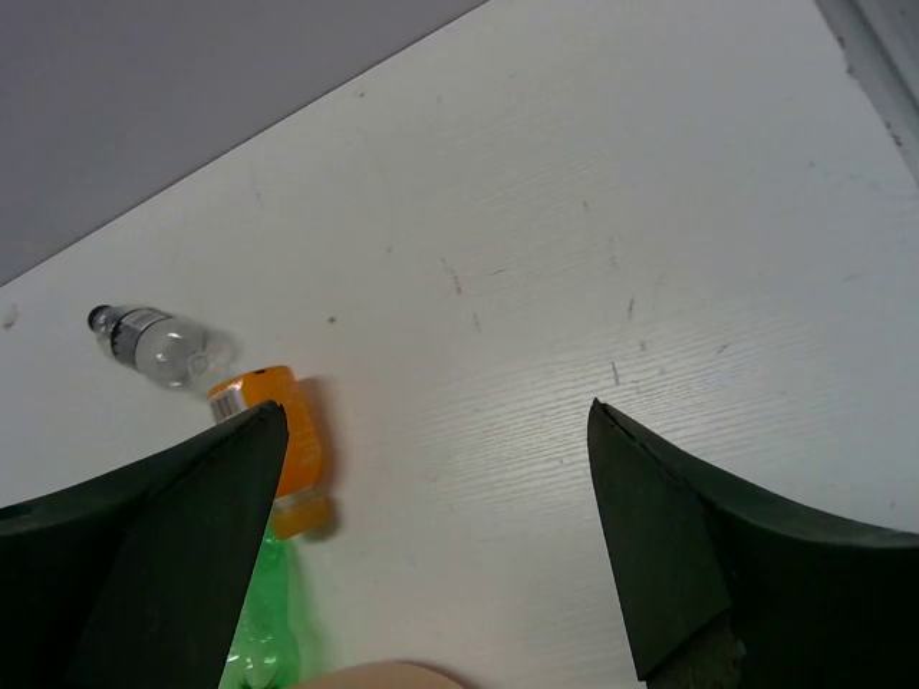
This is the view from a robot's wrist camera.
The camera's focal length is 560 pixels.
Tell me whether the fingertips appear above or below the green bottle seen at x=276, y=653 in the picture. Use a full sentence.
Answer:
The fingertips appear above the green bottle seen at x=276, y=653 in the picture.
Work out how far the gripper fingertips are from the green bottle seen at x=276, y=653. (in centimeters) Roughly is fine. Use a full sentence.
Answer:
The straight-line distance between the gripper tips and the green bottle seen at x=276, y=653 is 32 cm.
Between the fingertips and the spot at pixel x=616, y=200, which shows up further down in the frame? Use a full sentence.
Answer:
In the frame, the fingertips appear further down.
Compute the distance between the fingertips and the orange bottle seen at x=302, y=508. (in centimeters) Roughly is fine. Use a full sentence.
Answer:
From the fingertips, the distance to the orange bottle seen at x=302, y=508 comes to 28 cm.
